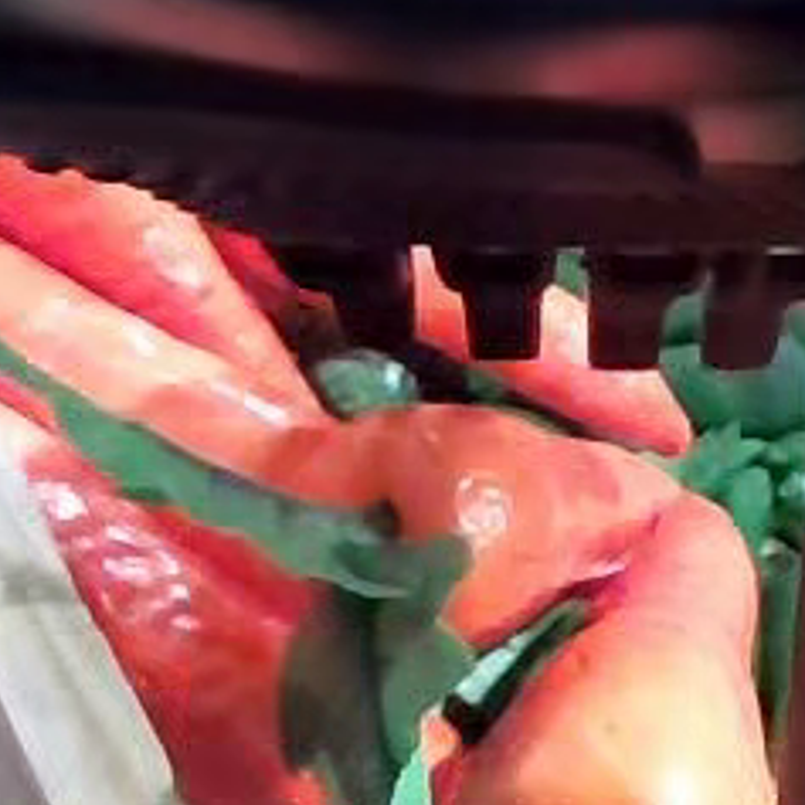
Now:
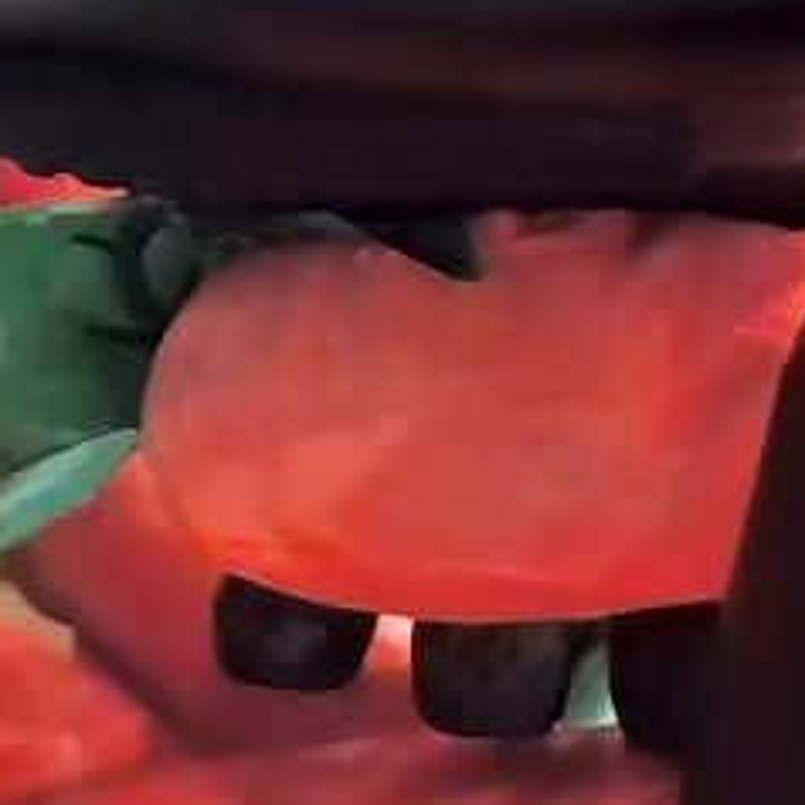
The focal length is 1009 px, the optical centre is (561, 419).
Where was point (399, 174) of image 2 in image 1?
on the gripper
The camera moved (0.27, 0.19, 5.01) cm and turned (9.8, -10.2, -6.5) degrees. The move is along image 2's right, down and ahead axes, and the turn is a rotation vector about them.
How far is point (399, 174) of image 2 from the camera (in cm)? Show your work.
In image 1: it moves with the camera, so can't triangulate
Estimated depth ≈ 6.5 cm
